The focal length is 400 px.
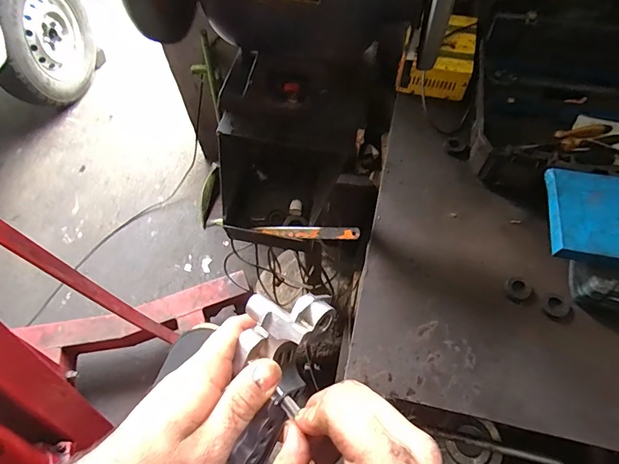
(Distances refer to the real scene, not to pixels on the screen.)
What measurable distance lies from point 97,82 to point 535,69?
99.20 inches

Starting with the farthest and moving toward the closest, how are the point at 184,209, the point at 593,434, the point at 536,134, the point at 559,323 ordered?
the point at 184,209, the point at 536,134, the point at 559,323, the point at 593,434

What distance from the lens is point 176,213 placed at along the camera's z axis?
5.874 ft

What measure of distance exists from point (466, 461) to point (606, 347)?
0.697m

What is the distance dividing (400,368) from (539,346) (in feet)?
0.693

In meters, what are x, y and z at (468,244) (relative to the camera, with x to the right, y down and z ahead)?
(0.267, 0.022, 0.677)

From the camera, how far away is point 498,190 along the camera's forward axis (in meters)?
0.718

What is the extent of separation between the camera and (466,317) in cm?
61.8

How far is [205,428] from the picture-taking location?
0.709 feet

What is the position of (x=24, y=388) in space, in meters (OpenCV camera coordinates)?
(-0.582, 0.318, 0.824)

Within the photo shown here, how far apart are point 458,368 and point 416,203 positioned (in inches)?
11.19

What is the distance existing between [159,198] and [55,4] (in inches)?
46.52

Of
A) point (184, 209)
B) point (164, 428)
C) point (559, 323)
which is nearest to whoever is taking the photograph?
point (164, 428)

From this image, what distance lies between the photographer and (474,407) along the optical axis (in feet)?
1.845

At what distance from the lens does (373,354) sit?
23.65 inches

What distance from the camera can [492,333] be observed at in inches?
23.91

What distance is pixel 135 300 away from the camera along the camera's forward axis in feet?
5.410

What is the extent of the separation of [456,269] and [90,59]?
8.672ft

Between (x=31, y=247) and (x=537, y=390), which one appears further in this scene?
(x=31, y=247)

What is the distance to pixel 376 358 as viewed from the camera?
596 mm

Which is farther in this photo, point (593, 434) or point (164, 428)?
point (593, 434)

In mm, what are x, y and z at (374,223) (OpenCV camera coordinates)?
(112, -14, 690)

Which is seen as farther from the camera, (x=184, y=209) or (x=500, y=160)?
(x=184, y=209)
